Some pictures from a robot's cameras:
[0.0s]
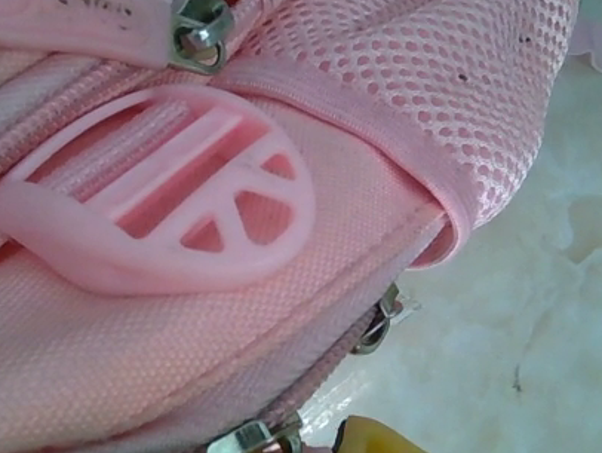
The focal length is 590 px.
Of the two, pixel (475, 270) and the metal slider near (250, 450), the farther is pixel (475, 270).
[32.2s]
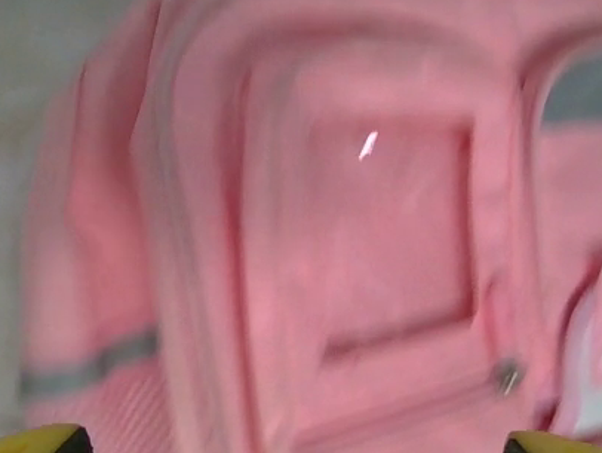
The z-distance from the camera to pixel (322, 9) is 7.2 in.
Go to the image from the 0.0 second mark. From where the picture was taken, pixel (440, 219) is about 3.7 in away.
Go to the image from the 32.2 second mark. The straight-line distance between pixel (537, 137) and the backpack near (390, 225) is 2.8 in.
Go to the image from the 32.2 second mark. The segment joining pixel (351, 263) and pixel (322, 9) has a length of 3.2 in.
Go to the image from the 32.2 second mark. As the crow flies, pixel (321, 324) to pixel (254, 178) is 2.0 in.
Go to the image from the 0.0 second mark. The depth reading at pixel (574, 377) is 9.1 in.
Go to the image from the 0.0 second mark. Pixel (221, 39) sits 3.6 in from the camera.
